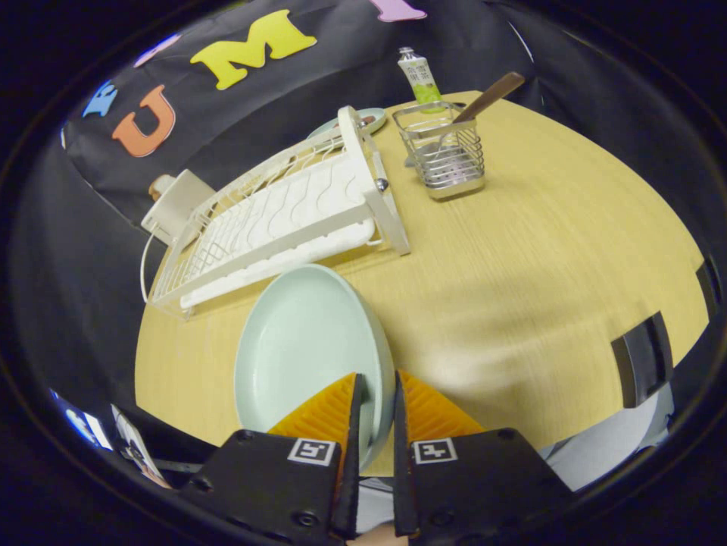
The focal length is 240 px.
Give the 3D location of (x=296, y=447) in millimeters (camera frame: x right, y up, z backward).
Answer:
(-24, -67, -60)

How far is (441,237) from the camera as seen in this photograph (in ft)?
0.788

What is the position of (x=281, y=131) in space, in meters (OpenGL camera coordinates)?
(-0.278, 0.533, -0.637)

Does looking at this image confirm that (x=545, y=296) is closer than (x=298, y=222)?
Yes

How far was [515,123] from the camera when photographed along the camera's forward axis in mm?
311

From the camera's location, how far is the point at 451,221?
24.6 centimetres

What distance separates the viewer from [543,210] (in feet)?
0.662

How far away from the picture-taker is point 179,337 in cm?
34.5

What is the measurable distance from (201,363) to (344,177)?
404 millimetres

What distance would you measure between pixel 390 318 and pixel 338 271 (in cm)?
9.3

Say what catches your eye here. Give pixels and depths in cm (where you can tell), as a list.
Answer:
- pale green plate (300, 349)
- spoon (489, 97)
- wire basket (444, 155)
- white dish rack (280, 216): 38.1 cm

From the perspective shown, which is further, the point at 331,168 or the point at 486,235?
the point at 331,168

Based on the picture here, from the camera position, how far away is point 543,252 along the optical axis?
0.180 meters

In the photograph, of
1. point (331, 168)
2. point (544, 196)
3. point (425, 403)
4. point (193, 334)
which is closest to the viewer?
point (425, 403)

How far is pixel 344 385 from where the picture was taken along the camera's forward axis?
123 millimetres

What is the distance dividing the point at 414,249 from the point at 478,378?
0.155 metres

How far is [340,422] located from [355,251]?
0.708 feet

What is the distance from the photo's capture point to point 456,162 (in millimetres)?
223
